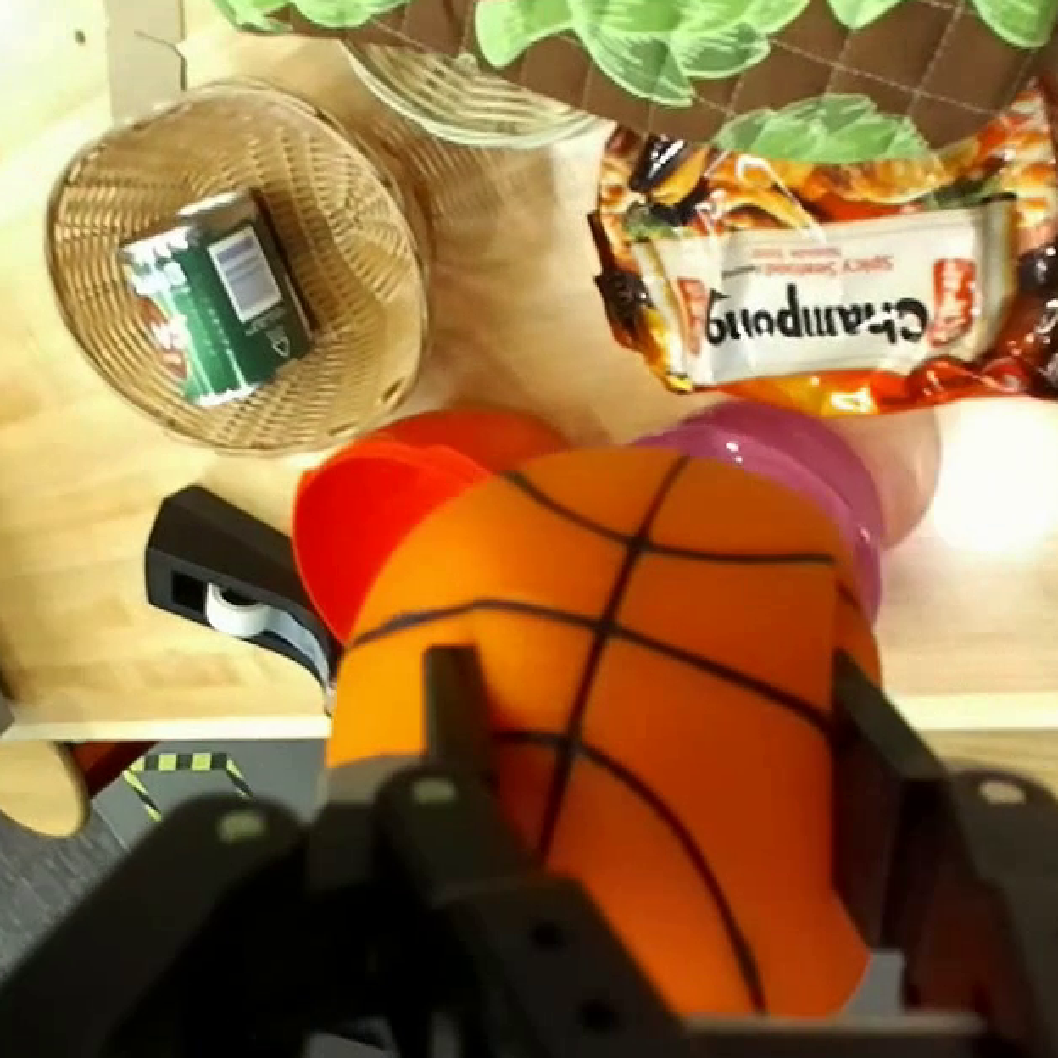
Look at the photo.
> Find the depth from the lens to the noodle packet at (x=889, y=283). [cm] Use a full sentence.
The estimated depth of the noodle packet at (x=889, y=283) from the camera is 39.1 centimeters.
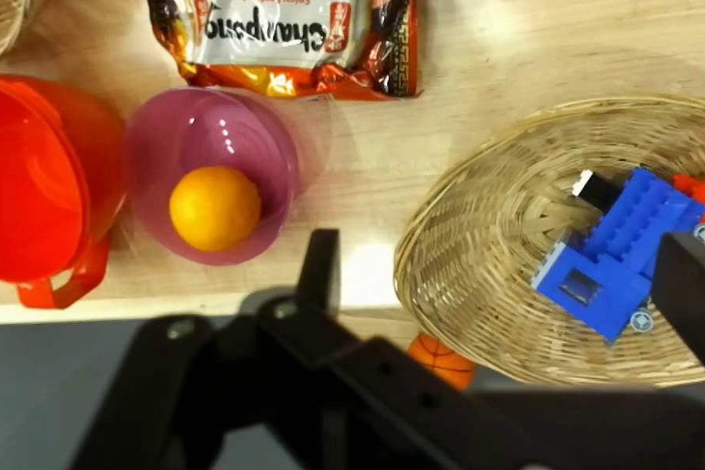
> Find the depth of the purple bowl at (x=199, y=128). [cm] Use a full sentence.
The estimated depth of the purple bowl at (x=199, y=128) from the camera is 38.7 centimeters.
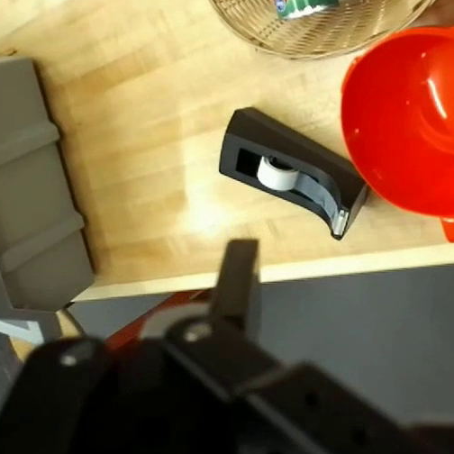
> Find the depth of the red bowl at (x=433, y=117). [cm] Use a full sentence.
The estimated depth of the red bowl at (x=433, y=117) from the camera is 53.9 centimeters.
